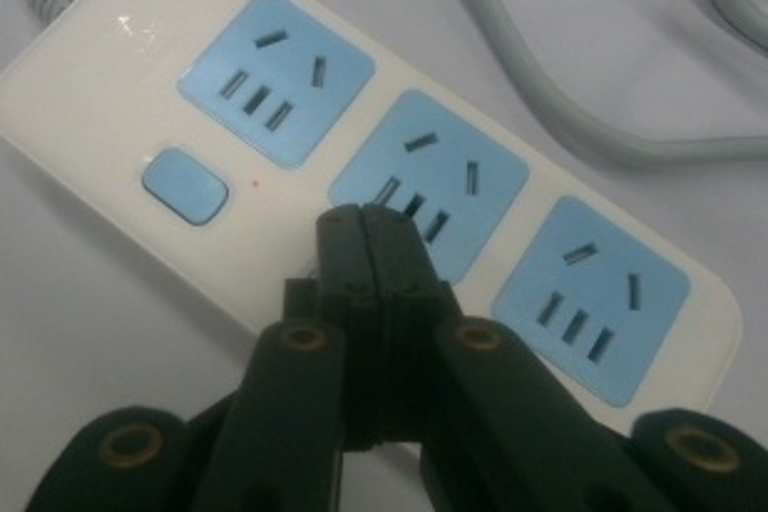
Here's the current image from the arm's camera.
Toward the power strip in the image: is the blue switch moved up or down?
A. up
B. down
A
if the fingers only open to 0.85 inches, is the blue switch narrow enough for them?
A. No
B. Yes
B
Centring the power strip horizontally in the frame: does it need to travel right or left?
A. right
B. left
A
